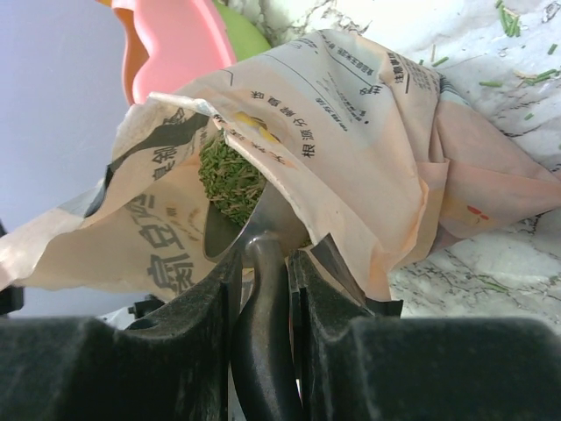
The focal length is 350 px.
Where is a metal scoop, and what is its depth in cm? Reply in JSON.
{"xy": [273, 231], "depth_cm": 16.1}
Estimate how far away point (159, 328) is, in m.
0.068
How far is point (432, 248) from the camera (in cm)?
21.1
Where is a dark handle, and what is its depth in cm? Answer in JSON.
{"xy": [264, 374], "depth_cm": 9.2}
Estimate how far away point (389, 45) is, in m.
0.256
